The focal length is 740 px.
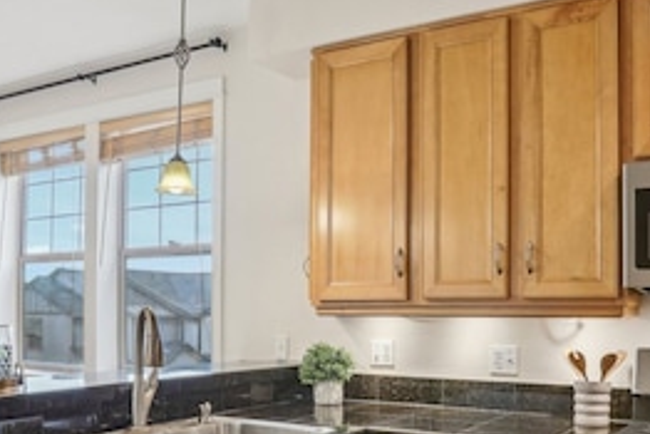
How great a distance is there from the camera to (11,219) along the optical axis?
4.76m

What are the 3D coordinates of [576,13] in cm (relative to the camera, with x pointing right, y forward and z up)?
(86, 262, 68)

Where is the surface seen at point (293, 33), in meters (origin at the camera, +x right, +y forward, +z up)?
(-0.12, 3.18, 0.74)

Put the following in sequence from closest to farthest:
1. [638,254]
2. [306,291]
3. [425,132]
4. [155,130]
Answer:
[638,254] < [425,132] < [306,291] < [155,130]

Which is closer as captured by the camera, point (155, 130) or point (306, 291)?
point (306, 291)

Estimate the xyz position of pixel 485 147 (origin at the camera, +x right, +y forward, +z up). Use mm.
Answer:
(585, 2728, 240)

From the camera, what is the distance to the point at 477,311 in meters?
2.70

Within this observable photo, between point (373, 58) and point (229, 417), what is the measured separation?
1506 millimetres

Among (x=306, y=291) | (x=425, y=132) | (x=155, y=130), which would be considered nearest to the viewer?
(x=425, y=132)

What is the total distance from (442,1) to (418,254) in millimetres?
942

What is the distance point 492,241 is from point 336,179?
716mm

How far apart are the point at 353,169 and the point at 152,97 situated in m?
1.53

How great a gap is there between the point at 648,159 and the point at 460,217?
67cm

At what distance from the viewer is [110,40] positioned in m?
3.98

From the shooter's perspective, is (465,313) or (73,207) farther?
(73,207)

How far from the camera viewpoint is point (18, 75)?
458cm

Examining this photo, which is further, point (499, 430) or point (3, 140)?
point (3, 140)

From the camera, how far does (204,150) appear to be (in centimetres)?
390

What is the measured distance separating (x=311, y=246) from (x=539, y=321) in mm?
967

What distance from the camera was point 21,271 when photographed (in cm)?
472

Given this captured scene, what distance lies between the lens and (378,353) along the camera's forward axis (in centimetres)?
318

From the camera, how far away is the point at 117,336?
4129 millimetres

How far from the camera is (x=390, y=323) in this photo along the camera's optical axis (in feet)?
10.4
